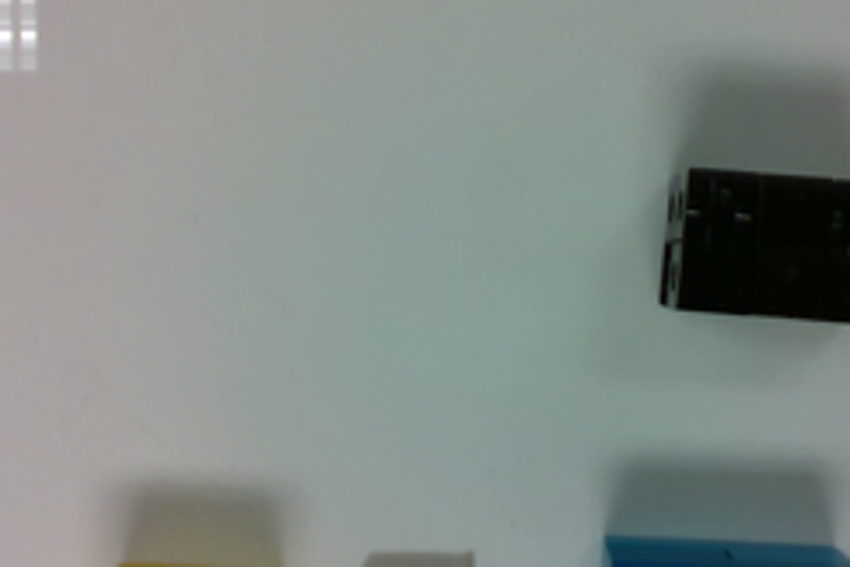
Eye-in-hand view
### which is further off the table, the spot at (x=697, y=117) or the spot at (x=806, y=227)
The spot at (x=806, y=227).

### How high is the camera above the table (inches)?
12.7 inches.

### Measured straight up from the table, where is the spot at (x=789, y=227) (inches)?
1.4 inches.

